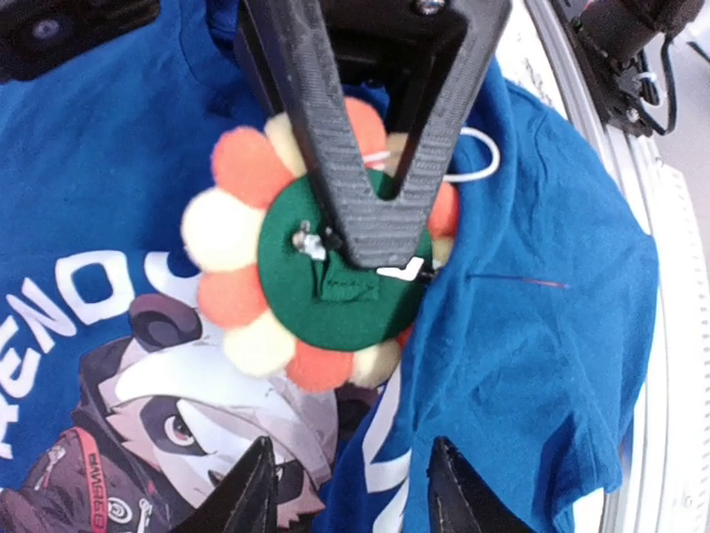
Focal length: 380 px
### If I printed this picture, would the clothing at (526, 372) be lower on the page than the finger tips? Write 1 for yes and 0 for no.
0

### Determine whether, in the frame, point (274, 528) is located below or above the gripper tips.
below

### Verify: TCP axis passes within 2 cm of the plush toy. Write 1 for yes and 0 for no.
0

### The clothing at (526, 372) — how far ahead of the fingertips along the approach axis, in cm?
5.0

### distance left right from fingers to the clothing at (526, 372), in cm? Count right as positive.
7.4

